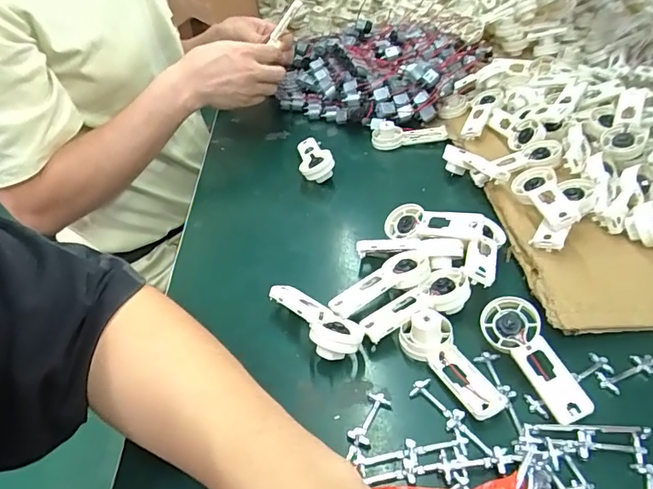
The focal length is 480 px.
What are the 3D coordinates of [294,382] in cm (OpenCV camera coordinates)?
(-2.4, 10.1, 35.0)

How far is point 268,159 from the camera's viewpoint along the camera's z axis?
2.041 feet

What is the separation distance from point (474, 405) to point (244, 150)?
1.544 feet

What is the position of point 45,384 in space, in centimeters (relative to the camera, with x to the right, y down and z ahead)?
(-15.9, 7.9, 26.9)

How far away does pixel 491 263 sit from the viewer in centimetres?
38.7

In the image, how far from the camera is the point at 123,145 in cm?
55.8

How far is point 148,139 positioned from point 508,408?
0.483 m

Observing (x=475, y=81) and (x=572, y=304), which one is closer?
(x=572, y=304)

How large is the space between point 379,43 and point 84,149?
41.5cm

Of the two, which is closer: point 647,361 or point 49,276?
point 49,276

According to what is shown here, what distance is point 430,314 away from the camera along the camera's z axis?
1.164 ft

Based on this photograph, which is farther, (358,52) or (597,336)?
(358,52)

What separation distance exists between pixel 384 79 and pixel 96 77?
0.358 metres

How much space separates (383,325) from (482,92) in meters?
0.409

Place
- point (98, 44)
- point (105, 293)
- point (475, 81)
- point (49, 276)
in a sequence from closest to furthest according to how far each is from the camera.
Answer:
1. point (49, 276)
2. point (105, 293)
3. point (98, 44)
4. point (475, 81)

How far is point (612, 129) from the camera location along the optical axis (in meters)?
0.493

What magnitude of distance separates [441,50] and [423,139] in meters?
0.156

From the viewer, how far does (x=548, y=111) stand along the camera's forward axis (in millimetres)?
524

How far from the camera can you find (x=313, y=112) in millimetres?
697

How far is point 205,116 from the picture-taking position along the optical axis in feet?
2.761

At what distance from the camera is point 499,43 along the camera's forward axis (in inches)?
29.69

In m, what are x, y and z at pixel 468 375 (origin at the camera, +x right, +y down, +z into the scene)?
(0.101, 0.093, 0.337)

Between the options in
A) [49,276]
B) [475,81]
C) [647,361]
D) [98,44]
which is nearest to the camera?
[49,276]
